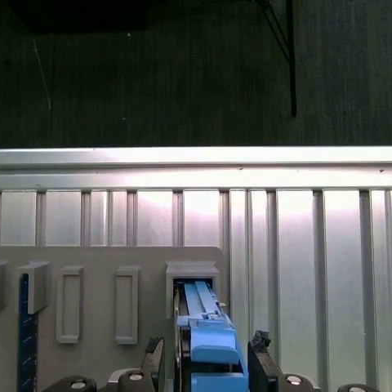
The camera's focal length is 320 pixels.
Input: The disk at [208, 335] is how far from the camera?
Output: 12.0cm.
Input: What depth would a depth sensor at the camera report for the blue strip at [27, 338]?
Output: 23.6cm.
Input: What's the extra depth of pixel [275, 37] beyond pixel [355, 147]?
Output: 77.2cm.
Input: how far away is pixel [39, 175] from the camera in this shot
Output: 26.9cm.
Input: From the camera's point of view, is pixel [326, 58] or pixel [188, 286] farther away?
Output: Pixel [326, 58].
Input: I need to know: is pixel [3, 125] over 50cm from the camera? Answer yes or no.
Output: Yes.
Input: So how far away from us is pixel [283, 114] in this picture?
Output: 109.2cm.
